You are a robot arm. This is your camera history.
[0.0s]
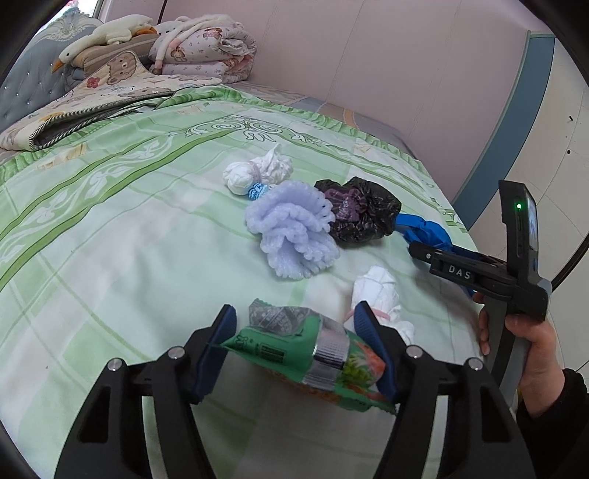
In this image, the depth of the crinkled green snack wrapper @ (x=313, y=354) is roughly 3.0 inches.
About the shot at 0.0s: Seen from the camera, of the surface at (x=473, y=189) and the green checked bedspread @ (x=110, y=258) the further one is the surface at (x=473, y=189).
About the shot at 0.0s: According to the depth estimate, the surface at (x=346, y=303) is 6.6 inches from the camera.
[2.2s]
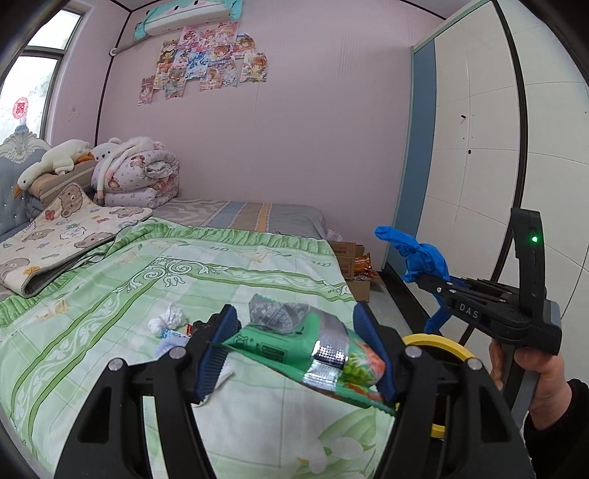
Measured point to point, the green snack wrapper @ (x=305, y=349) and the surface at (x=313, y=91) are 71.8 inches apart.
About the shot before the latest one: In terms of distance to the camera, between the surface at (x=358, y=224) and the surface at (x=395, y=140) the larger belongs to the surface at (x=395, y=140).
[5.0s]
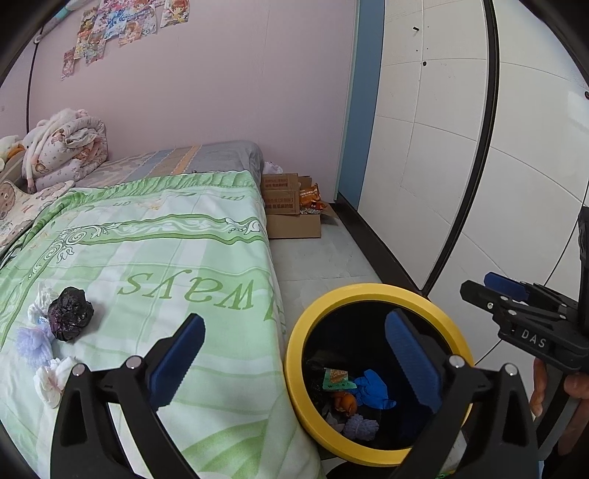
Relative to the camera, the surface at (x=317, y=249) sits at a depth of 54.5 inches.
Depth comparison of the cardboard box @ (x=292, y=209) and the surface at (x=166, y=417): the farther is the cardboard box @ (x=292, y=209).
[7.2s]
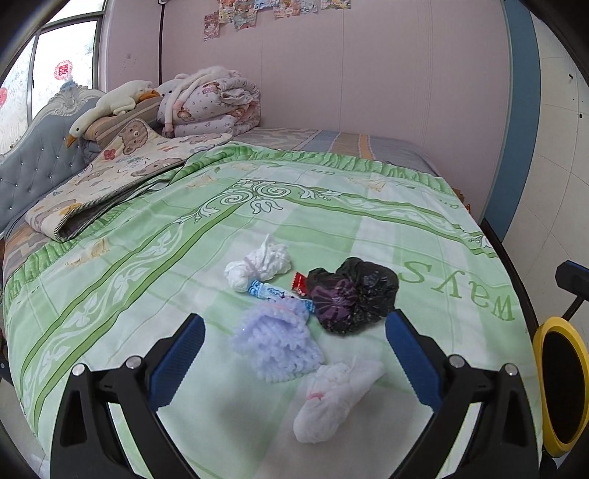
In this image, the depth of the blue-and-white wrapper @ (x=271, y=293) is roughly 9.1 inches.
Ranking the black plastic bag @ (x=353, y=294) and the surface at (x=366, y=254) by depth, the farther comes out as the surface at (x=366, y=254).
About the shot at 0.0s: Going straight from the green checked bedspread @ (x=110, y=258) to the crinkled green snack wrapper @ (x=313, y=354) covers 6.3 inches.
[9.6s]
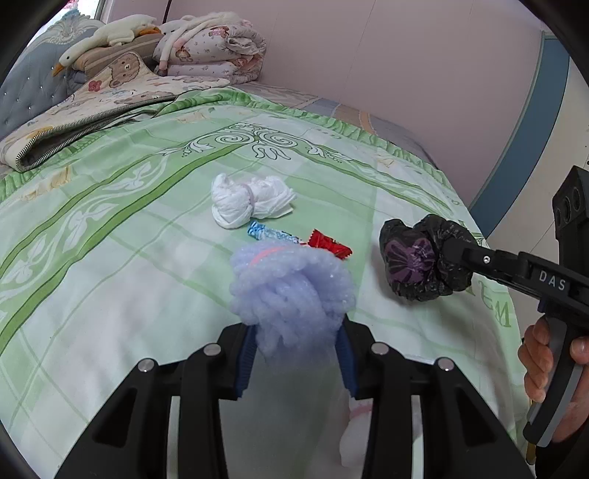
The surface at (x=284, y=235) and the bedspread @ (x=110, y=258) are 6.1 inches apart.
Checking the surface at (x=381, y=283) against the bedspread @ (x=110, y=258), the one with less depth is the bedspread @ (x=110, y=258).
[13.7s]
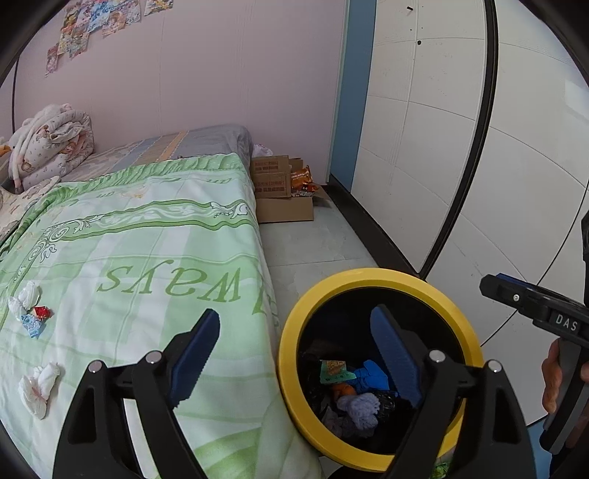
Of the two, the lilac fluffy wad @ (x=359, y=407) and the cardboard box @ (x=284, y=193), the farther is the cardboard box.
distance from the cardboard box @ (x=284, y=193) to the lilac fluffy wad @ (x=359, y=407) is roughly 48.0 inches
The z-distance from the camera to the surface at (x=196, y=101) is 44.9 inches.
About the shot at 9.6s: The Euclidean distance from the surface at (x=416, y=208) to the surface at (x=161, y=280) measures 14.3 inches.
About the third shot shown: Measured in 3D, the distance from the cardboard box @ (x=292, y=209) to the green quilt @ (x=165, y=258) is 43.8 inches.
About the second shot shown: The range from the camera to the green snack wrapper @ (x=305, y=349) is 3.0 inches.
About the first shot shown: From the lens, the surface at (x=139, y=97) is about 16.3 inches away.
